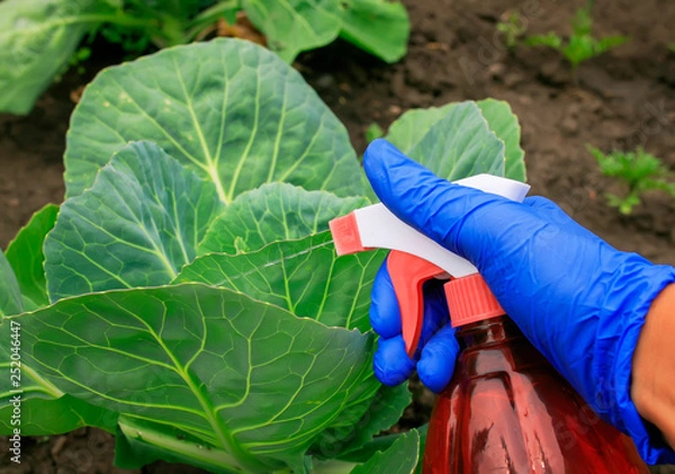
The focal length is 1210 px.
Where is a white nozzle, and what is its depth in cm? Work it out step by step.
Location: (422, 244)
Edges: (363, 244), (528, 190)
Size in pixels = sqrt((528 - 363)**2 + (244 - 190)**2) = 174 px
Real size ~ 8.7 cm
Depth = focal length * real size / size in pixels = 1210 * 8.7 / 174 = 60.5 cm
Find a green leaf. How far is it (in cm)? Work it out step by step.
Location: (214, 119)
Edges: (79, 106), (347, 135)
Size in pixels = sqrt((347 - 79)**2 + (135 - 106)**2) = 270 px
Real size ~ 17.6 cm
Depth = focal length * real size / size in pixels = 1210 * 17.6 / 270 = 78.9 cm
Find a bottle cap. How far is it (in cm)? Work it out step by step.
Location: (470, 301)
Edges: (444, 287), (503, 314)
Size in pixels = sqrt((503 - 444)**2 + (314 - 287)**2) = 65 px
Real size ~ 3.1 cm
Depth = focal length * real size / size in pixels = 1210 * 3.1 / 65 = 57.7 cm
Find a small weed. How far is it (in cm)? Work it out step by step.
Location: (577, 41)
Edges: (524, 42), (628, 38)
Size in pixels = sqrt((628 - 524)**2 + (42 - 38)**2) = 104 px
Real size ~ 9.4 cm
Depth = focal length * real size / size in pixels = 1210 * 9.4 / 104 = 109.4 cm
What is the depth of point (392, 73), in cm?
111.3
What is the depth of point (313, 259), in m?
0.620
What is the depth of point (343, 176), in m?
0.792
